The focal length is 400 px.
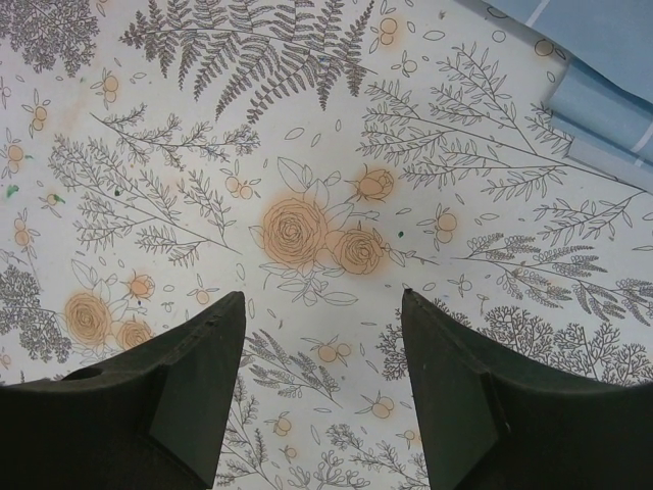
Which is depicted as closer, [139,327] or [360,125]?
[360,125]

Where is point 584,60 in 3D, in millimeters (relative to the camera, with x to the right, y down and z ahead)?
(118, -86, 182)

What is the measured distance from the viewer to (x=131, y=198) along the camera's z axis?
0.869 feet

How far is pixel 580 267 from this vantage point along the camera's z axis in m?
0.21

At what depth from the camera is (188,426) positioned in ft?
0.29

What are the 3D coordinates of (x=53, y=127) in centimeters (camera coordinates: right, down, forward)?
(-18.7, -8.4, 27.1)

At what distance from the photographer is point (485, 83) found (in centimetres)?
20.5

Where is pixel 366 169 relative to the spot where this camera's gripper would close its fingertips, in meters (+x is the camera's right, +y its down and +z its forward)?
(0.024, -0.064, 0.077)

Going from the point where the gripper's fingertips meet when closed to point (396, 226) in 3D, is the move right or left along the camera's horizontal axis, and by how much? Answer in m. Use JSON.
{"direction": "right", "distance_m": 0.041}

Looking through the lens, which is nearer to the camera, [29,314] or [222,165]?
[222,165]

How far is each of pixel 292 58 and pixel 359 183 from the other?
0.08 meters

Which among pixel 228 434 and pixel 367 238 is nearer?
pixel 367 238

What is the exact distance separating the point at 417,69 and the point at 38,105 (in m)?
0.25

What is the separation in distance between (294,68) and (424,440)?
199 mm

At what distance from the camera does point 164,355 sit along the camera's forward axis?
87mm

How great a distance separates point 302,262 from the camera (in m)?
0.24

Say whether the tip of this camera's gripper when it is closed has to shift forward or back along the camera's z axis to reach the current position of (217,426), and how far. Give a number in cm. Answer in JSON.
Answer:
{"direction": "back", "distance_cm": 3.8}

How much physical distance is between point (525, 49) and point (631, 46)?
0.143 feet

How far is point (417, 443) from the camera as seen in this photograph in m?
0.24

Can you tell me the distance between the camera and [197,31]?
23.7 cm

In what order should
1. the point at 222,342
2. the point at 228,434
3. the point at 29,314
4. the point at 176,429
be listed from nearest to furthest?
the point at 176,429
the point at 222,342
the point at 228,434
the point at 29,314

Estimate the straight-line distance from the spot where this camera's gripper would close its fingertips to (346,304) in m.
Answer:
0.09

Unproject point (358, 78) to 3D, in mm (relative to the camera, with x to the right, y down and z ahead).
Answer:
(17, -94, 219)

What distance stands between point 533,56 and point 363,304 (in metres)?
0.16

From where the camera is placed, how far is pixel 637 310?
0.20 metres

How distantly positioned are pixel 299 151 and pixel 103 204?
0.471 ft

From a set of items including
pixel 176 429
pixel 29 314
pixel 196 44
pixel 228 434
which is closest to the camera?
pixel 176 429
